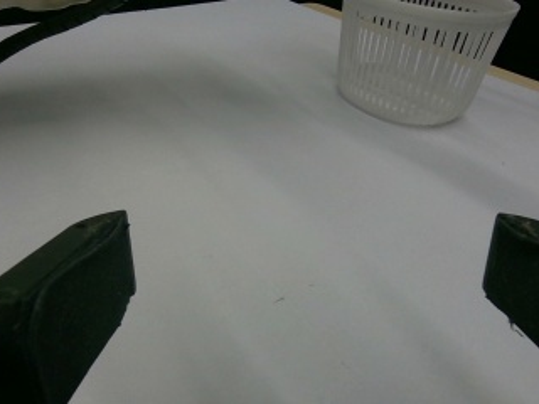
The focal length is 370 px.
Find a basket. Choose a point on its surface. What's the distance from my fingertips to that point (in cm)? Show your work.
Where the fingertips would meet: pixel (306, 223), depth: about 11.2 cm
Basket: pixel (418, 44), depth: about 27.4 cm
Forward = object depth - fingertip depth = 27.4 - 11.2 = 16.2 cm
Right of the fingertips: about 9.7 cm
Down from the fingertips: about -12.5 cm
Straight-line distance = sqrt(forward^2 + right^2 + down^2) = sqrt(16.2^2 + 9.7^2 + (-12.5)^2) = 22.6 cm
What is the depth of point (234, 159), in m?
0.276
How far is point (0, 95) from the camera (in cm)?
33.9
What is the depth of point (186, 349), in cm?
16.2
